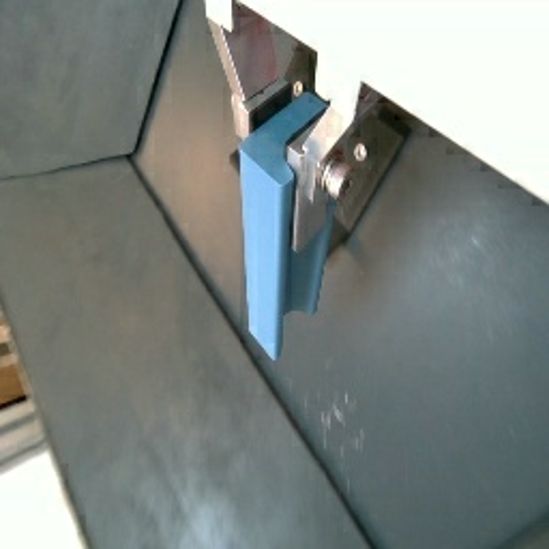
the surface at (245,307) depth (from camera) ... 15 inches
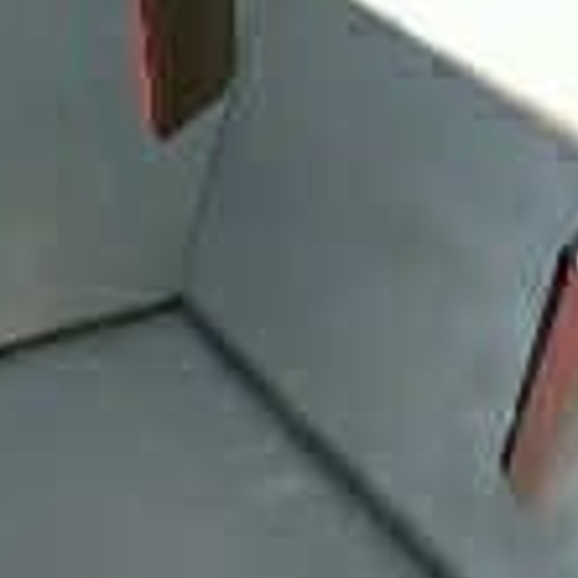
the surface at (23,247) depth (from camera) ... 18 inches
